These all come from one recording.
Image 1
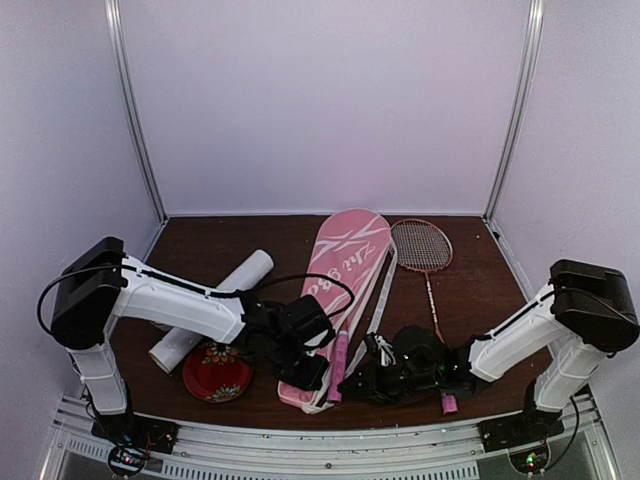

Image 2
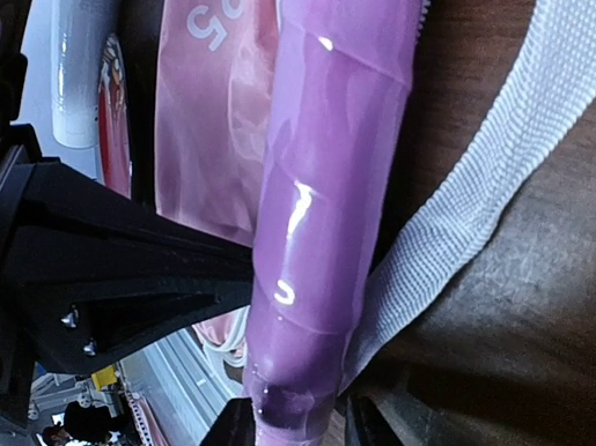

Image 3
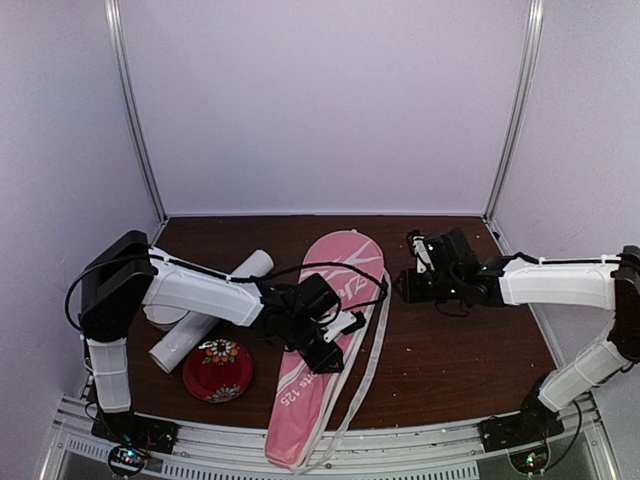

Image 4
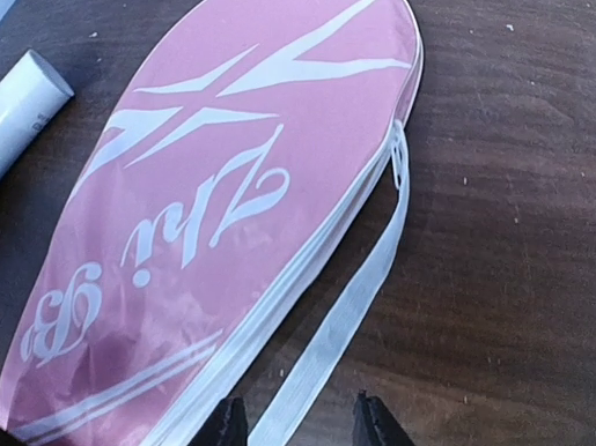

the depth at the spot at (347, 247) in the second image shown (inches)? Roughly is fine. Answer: It's 3 inches away.
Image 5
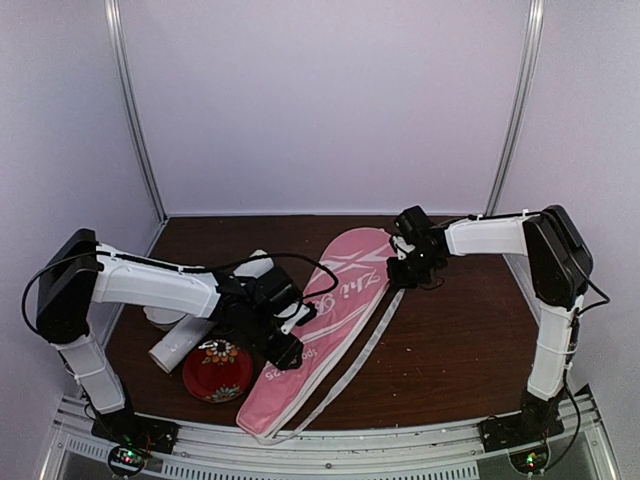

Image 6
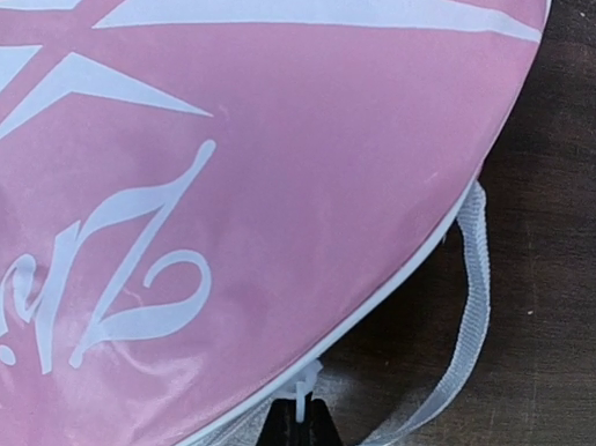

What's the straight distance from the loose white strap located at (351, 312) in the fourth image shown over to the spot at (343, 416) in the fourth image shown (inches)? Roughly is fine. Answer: Estimated: 2 inches.
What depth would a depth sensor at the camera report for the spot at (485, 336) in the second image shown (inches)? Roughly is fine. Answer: It's about 3 inches away.
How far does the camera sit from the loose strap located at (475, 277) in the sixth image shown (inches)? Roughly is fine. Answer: Somewhere near 4 inches.
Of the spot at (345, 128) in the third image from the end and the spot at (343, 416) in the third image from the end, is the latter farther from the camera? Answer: no
